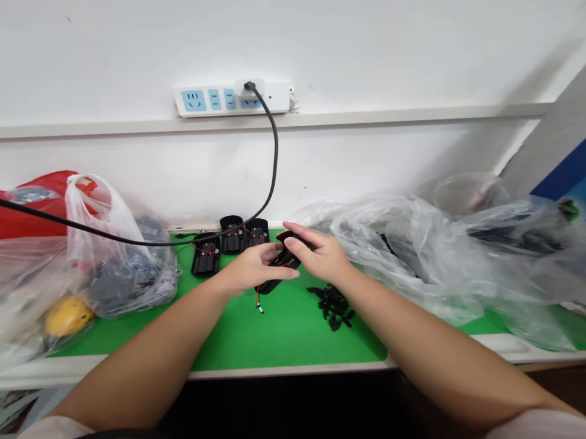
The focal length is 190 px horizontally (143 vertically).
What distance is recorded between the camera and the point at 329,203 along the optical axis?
1.601 feet

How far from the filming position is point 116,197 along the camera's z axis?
242 mm

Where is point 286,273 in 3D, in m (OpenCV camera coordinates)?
(-0.011, 0.102, 0.277)

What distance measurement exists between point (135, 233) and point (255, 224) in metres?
0.281

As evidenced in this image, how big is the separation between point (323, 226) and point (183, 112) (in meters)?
0.414

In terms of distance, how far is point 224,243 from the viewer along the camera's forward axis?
44.6cm

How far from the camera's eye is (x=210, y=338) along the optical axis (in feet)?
0.900

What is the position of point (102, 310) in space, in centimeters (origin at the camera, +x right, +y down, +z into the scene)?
(-28.7, 18.3, 24.6)

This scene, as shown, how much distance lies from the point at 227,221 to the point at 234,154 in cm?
22.0

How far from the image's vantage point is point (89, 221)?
23.9 centimetres

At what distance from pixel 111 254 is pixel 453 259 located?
551 millimetres

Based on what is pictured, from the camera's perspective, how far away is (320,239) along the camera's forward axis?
0.293m

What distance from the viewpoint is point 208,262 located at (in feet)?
1.238

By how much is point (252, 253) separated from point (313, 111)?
34.5cm

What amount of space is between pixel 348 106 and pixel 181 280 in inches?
21.41

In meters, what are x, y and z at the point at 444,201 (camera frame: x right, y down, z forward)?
(0.352, -0.055, 0.524)

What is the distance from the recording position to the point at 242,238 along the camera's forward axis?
472 mm

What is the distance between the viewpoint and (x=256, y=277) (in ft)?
0.819
